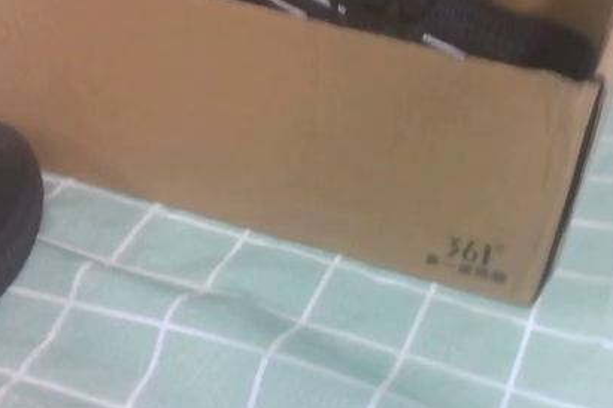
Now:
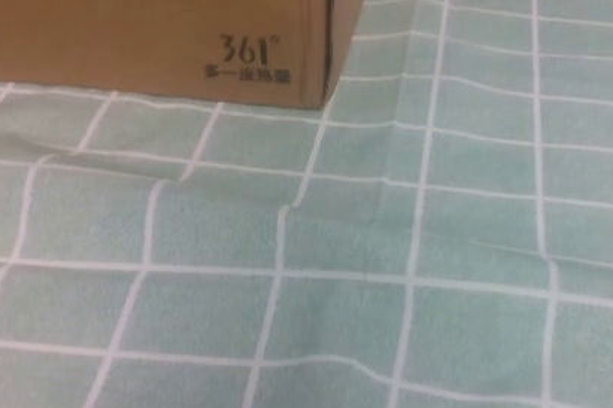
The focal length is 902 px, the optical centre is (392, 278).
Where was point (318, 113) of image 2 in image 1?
[526, 313]
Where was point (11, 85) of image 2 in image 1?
[247, 233]
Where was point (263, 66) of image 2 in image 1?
[482, 265]
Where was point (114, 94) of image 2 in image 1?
[337, 259]
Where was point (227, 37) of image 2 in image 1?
[454, 238]
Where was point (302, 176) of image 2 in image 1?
[503, 390]
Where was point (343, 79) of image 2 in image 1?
[555, 274]
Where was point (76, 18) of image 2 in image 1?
[320, 197]
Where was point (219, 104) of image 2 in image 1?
[433, 286]
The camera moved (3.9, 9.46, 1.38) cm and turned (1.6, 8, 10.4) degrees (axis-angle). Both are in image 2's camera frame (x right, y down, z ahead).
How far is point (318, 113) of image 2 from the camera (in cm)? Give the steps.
In image 1: (526, 313)
Lens distortion: small
With the camera's turn undone = (526, 313) rotated by (-1.6, -8, -10.4) degrees = (406, 324)
Disparity in y = 324 − 113 = 211 px
Pixels from centre = 324 − 278 = 46 px
Depth = (focal length × move down − pixels from centre × move ahead) ÷ disparity = (902 × 9.46 − 46 × 1.38) ÷ 211 = (8532.92 − 63.48) ÷ 211 = 8469.44 ÷ 211 = 40.1 cm
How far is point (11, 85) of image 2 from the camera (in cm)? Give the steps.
In image 1: (247, 233)
Lens distortion: small
With the camera's turn undone = (247, 233) rotated by (-1.6, -8, -10.4) degrees = (111, 296)
Disparity in y = 296 − 85 = 211 px
Pixels from centre = 296 − 278 = 18 px
Depth = (focal length × move down − pixels from centre × move ahead) ÷ disparity = (902 × 9.46 − 18 × 1.38) ÷ 211 = (8532.92 − 24.84) ÷ 211 = 8508.08 ÷ 211 = 40.3 cm
